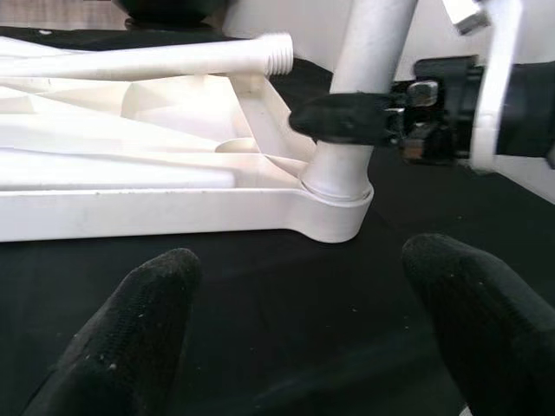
Prompt: Estimate how far the spot at (538,183) lies from the spot at (508,356) in the physical scene. Report lengths in centimetres. Answer in JSON.
Response: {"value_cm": 44.9}

Prompt: Distance from camera to the spot at (508,356): does it exceed 3 centimeters? Answer in JSON.
Response: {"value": true}

Prompt: Can you measure the spot at (260,114) to the spot at (507,123) (centimetres)? Answer in JSON.
Response: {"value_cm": 29.1}

Prompt: In this picture, how far from the camera is the spot at (203,224) (centimetres)? Answer in JSON.
Response: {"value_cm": 24.4}

Prompt: Give me the range from the camera to the spot at (368,197). Report lengths in centimetres. Answer in JSON.
Response: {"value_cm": 26.6}

